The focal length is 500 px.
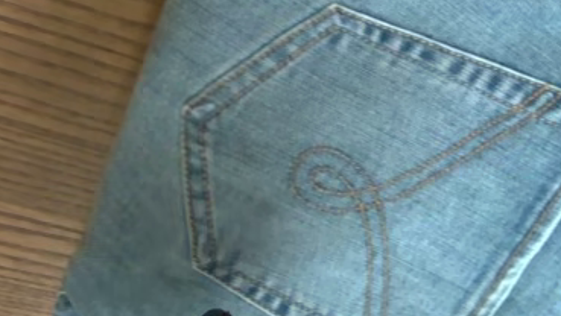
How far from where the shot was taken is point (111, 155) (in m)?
0.219

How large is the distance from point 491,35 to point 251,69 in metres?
0.101

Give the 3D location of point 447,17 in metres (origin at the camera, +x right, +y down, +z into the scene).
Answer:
(0.069, -0.058, 0.197)

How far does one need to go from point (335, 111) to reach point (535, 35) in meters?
0.091

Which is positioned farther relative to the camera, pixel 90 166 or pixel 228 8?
pixel 90 166

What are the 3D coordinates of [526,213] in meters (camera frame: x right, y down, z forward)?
(0.109, 0.025, 0.207)

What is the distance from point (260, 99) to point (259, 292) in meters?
0.082

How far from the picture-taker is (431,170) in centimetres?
20.6

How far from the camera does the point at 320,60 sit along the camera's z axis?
0.667ft

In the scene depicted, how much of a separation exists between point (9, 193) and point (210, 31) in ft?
0.399

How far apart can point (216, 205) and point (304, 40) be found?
78mm

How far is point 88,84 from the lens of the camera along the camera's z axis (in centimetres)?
22.4

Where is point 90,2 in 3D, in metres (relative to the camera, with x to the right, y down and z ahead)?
(-0.077, -0.064, 0.214)

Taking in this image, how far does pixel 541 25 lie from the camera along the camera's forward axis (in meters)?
0.198

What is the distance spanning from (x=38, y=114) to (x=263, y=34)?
0.349ft

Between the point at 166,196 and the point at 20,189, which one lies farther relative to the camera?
the point at 20,189

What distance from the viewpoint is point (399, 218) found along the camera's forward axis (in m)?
0.210

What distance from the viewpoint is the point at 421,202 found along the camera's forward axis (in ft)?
0.684

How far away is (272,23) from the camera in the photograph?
0.201 m

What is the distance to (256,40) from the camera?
0.665ft

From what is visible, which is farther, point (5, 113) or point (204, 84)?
point (5, 113)
